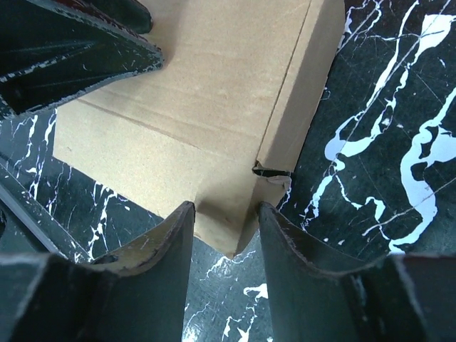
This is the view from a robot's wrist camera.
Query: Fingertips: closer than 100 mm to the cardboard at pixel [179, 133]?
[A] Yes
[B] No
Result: [A]
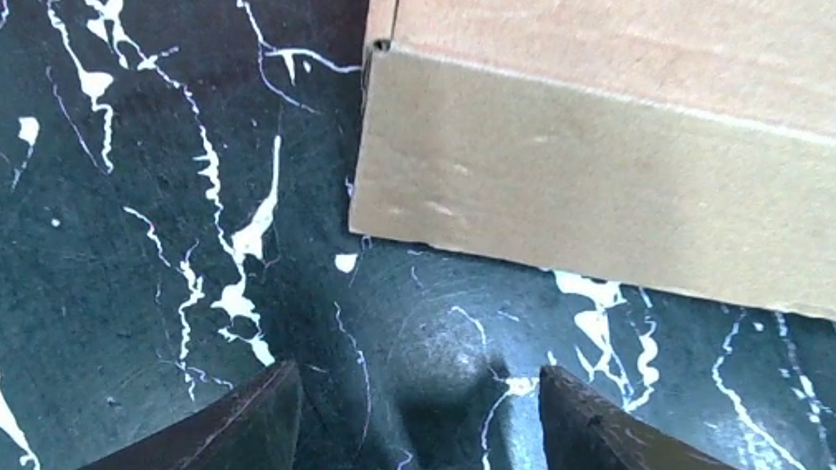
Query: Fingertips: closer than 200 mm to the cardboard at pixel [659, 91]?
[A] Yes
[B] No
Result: [A]
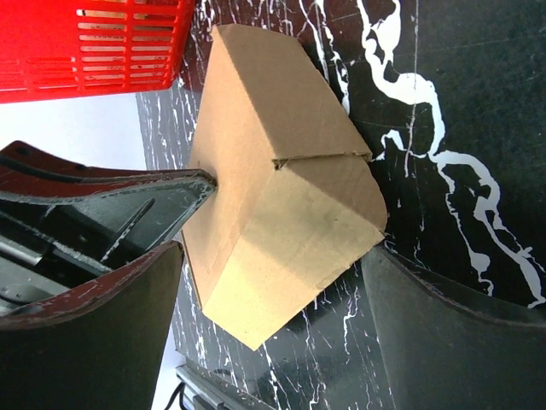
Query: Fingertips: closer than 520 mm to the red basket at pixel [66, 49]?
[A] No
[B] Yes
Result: [B]
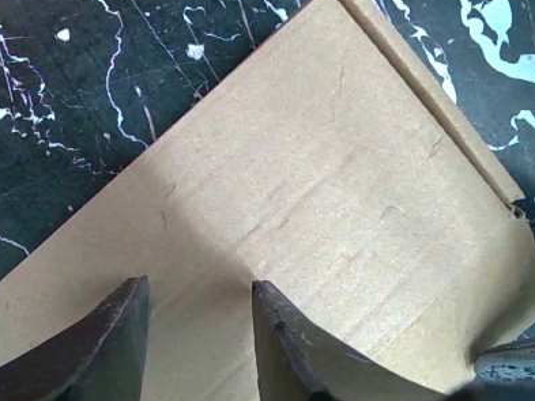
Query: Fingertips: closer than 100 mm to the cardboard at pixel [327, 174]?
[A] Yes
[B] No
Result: [A]
